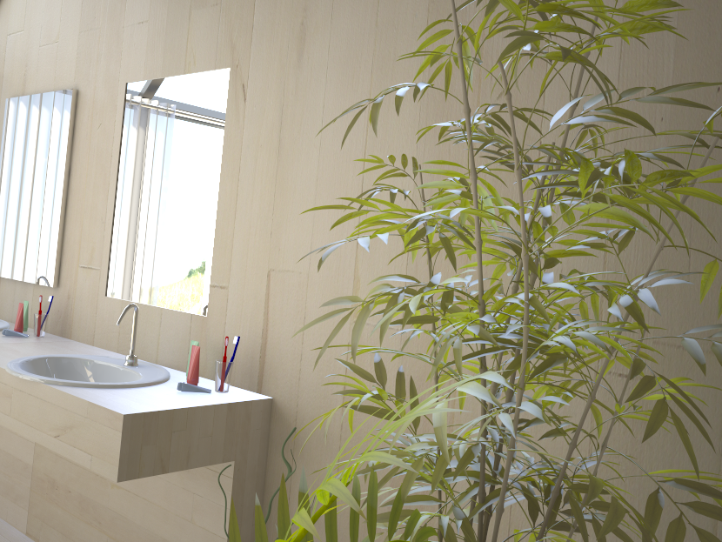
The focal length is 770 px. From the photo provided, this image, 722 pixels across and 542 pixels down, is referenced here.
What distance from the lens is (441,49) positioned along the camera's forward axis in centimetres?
137

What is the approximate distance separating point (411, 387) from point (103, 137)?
2202 mm

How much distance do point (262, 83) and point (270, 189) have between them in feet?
1.18

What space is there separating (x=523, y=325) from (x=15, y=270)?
120 inches

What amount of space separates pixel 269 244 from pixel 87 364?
84cm

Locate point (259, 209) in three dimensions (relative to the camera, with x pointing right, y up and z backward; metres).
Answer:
(-0.33, 0.20, -2.48)

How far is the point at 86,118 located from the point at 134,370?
48.8 inches

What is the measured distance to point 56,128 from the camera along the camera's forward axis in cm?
334

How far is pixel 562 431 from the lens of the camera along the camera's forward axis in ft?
4.15

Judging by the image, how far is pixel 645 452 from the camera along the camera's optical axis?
1671mm

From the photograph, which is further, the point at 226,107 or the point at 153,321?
the point at 153,321

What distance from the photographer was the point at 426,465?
123 centimetres

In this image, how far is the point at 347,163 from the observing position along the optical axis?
7.37ft

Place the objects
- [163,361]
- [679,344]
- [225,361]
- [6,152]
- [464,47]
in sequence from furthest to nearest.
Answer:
[6,152] > [163,361] > [225,361] > [679,344] > [464,47]

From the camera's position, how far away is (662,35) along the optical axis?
5.48 feet

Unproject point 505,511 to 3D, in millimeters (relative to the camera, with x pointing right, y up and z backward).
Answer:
(342, -569, -1877)

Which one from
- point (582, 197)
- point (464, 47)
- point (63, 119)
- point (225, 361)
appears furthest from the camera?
point (63, 119)

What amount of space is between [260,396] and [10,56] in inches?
96.2

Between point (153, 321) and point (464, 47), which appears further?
point (153, 321)

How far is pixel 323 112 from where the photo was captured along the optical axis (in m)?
2.32

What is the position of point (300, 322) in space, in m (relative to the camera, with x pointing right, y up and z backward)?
(-0.18, -0.15, -2.34)

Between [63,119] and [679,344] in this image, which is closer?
[679,344]

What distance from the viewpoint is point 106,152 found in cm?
310
